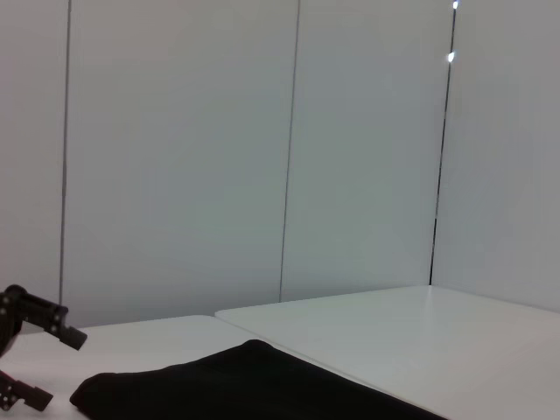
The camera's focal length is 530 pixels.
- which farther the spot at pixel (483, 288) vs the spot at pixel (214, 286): The spot at pixel (483, 288).
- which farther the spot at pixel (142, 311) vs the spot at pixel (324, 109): The spot at pixel (324, 109).
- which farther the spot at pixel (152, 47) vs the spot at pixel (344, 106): The spot at pixel (344, 106).
